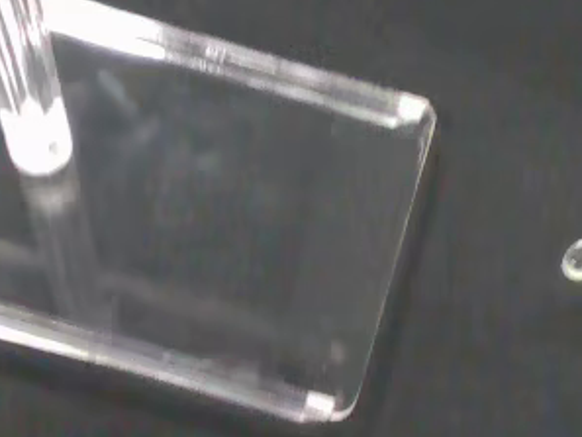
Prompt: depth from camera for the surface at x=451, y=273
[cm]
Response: About 32.2 cm.

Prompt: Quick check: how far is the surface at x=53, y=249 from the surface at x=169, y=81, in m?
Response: About 0.058 m.

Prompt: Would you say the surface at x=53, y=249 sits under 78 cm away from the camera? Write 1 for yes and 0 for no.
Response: 1

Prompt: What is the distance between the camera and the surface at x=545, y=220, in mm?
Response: About 331 mm.

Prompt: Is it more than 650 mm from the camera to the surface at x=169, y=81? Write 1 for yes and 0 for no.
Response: 0

